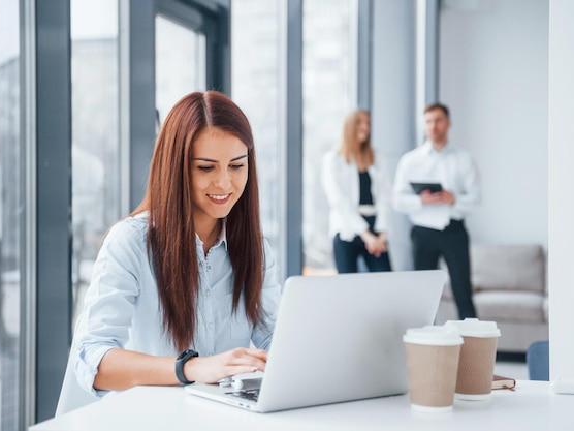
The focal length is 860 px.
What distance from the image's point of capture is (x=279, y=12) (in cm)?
538

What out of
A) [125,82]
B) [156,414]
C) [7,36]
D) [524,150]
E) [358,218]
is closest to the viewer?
[156,414]

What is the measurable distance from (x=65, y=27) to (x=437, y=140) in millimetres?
3498

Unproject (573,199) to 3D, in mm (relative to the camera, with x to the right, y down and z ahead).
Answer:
(699, -38, 2104)

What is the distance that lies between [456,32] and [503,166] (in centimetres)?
123

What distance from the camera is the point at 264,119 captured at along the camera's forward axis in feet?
17.2

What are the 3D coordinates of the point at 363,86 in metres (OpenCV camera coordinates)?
(0.62, -1.03, 6.91)

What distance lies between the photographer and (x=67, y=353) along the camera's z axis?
2910mm

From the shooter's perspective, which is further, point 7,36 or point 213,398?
point 7,36

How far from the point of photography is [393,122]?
23.9ft

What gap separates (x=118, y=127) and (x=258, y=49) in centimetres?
188

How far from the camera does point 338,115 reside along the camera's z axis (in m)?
6.68

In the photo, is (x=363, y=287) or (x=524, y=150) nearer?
(x=363, y=287)

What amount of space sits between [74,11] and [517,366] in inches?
152

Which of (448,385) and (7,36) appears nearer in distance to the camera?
(448,385)

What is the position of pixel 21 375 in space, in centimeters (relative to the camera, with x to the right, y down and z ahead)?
(-86, 52, 281)

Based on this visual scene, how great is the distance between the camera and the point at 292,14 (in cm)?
538

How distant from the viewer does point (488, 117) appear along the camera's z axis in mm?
7261

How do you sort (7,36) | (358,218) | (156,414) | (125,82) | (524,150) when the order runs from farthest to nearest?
(524,150) > (358,218) > (125,82) > (7,36) > (156,414)

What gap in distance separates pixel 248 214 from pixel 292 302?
71 cm

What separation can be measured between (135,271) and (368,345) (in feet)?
1.93

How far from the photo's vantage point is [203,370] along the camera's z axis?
4.96ft

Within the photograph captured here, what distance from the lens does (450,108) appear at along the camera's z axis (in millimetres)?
7400
